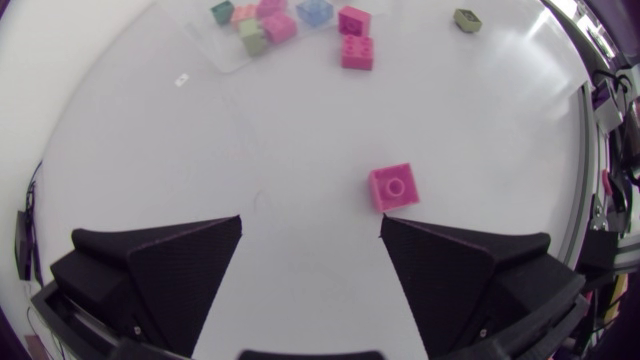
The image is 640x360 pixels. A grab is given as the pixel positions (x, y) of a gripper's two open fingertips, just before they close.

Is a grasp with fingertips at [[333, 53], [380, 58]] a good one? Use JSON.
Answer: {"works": true}

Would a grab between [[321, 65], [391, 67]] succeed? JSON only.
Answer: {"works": true}

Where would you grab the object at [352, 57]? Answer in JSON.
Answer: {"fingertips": [[332, 53], [382, 58]]}

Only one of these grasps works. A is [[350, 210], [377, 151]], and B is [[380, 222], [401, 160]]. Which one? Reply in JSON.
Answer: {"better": "B", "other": "slips"}

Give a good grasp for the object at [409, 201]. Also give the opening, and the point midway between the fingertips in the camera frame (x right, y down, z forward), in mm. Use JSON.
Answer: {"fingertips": [[357, 196], [421, 183]], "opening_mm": 54, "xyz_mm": [64, 21, 171]}

